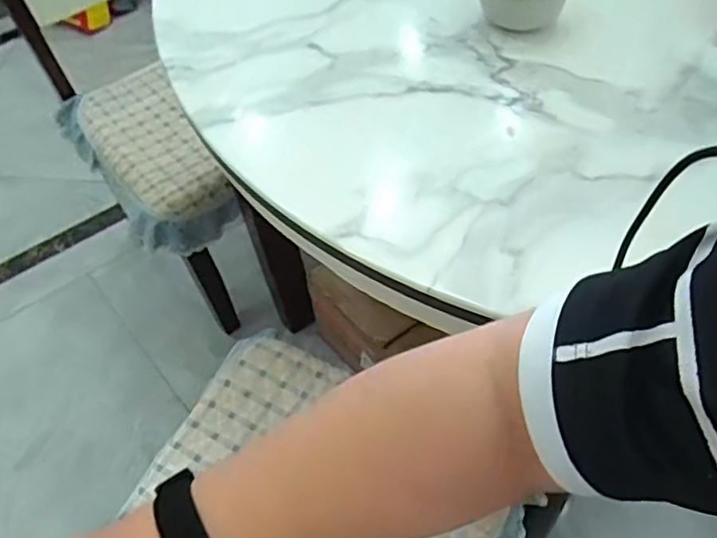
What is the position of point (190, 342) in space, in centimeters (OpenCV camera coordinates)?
(-38.0, 17.5, 151.2)

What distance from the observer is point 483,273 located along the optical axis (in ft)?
1.84

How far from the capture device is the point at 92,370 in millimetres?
1461

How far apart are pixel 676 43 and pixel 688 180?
39.3 centimetres

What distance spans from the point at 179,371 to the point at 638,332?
1.31 metres

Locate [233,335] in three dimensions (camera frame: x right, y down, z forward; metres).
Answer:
(-0.284, 0.159, 1.519)

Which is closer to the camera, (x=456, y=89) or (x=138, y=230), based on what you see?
(x=456, y=89)

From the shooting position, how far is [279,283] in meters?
1.39

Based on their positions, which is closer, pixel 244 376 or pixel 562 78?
pixel 562 78

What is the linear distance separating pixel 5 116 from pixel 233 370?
1.48 meters

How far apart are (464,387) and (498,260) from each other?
0.28m

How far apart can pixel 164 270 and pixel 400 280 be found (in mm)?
1224

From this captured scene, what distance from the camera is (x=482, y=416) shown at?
309 millimetres

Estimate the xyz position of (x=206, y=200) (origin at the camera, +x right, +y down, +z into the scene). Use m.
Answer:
(-0.274, -0.122, 1.232)

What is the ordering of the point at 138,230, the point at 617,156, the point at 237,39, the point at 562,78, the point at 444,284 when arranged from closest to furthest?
the point at 444,284, the point at 617,156, the point at 562,78, the point at 237,39, the point at 138,230

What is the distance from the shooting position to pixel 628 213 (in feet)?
1.89

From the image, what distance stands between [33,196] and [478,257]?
1.70 m

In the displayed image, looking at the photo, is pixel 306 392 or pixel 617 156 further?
pixel 306 392

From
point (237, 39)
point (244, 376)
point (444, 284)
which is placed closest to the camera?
point (444, 284)

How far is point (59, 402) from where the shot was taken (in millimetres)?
1411

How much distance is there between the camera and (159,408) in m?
1.38

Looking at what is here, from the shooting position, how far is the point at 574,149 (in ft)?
2.11

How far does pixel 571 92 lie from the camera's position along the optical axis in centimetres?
70.6
